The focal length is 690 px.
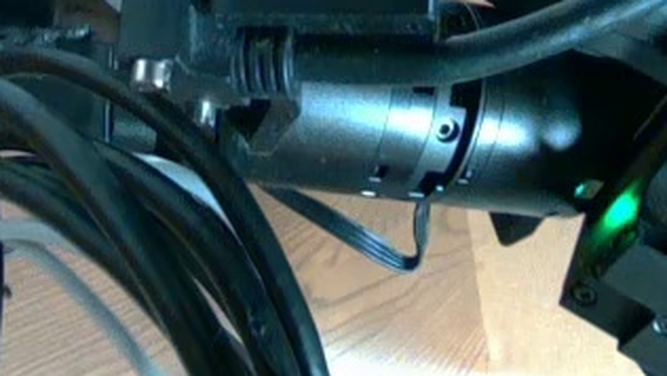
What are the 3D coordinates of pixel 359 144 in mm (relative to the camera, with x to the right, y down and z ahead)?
(6, -10, 170)

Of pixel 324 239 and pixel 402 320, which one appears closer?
pixel 324 239

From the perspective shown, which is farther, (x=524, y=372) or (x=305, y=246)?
(x=524, y=372)

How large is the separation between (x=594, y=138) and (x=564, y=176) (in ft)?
0.040

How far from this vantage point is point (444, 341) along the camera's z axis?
0.872 metres

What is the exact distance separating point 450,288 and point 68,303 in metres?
0.585

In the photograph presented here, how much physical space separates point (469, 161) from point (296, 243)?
1.473 ft

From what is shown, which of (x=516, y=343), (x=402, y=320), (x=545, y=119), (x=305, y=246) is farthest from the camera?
(x=516, y=343)

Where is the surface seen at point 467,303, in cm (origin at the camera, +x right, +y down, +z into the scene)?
(18.5, 16.0, 94.8)

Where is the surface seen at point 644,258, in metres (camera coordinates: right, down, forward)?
(0.072, 0.016, 0.159)

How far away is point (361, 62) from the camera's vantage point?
0.147 meters

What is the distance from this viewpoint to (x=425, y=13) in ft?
0.441

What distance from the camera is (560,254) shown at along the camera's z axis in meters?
0.915

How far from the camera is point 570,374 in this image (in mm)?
949

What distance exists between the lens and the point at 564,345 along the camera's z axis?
3.093 ft

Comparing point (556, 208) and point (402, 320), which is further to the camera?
point (402, 320)

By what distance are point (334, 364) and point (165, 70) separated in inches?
22.00

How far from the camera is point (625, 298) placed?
0.171m

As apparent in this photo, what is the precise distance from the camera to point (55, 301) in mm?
405

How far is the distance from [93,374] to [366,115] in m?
0.332

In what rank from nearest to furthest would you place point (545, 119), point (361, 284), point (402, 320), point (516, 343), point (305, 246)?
point (545, 119) → point (305, 246) → point (361, 284) → point (402, 320) → point (516, 343)

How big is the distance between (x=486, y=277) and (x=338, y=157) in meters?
0.851

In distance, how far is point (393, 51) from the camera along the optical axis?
14.5 centimetres
